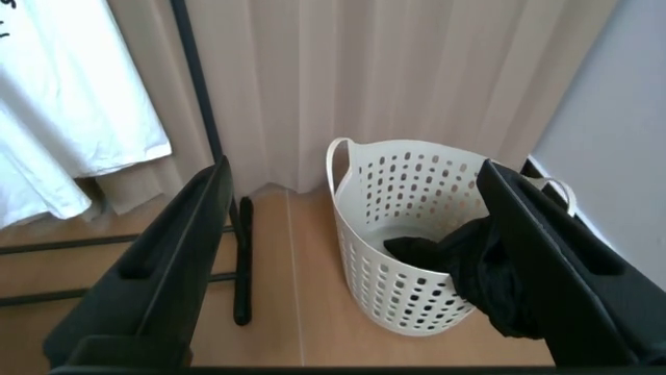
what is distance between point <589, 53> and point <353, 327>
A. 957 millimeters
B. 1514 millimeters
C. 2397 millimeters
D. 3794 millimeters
A
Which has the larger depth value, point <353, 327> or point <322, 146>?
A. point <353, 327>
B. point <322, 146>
B
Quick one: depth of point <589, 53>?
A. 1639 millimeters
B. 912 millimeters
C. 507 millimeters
B
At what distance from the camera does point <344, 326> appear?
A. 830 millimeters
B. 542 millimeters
A
